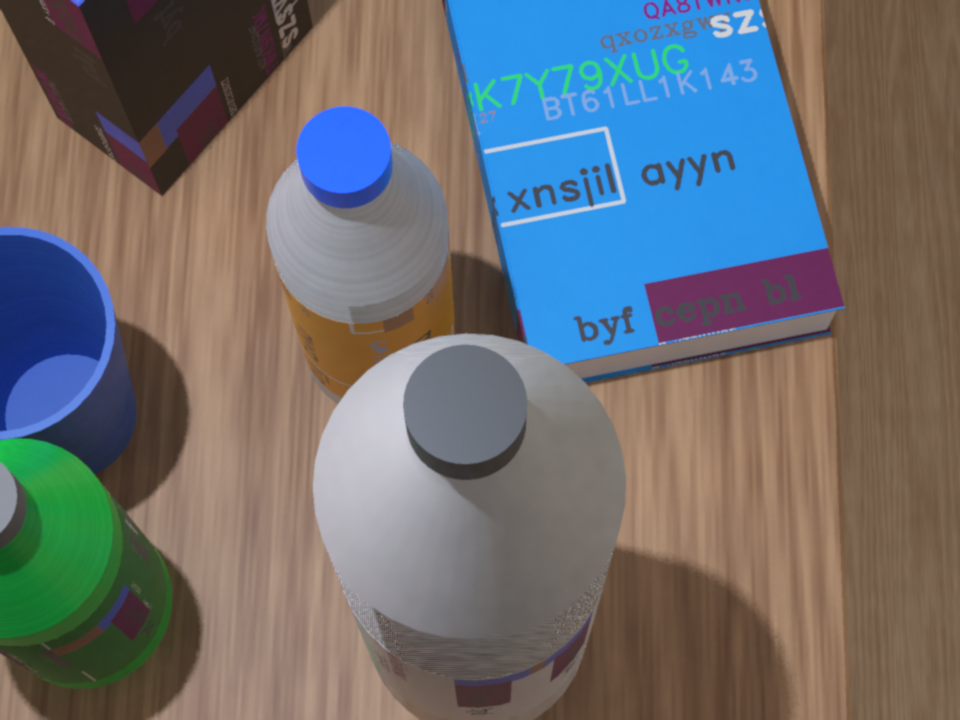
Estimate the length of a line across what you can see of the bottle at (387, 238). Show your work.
Real span ≈ 6.2 cm
Edges: (278, 273), (447, 220)
Span in pixels = sqrt((447 - 278)^2 + (273 - 220)^2) = 177 px
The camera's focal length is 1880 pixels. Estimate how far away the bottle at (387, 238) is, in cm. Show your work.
Distance = focal length * real span / span in pixels = 1880 * 6.2 / 177 = 65.9 cm
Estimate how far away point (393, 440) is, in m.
0.482
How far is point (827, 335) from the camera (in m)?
0.784
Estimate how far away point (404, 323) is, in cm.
67.6
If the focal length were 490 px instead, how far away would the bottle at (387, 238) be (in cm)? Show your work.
Distance = focal length * real span / span in pixels = 490 * 6.2 / 177 = 17.2 cm
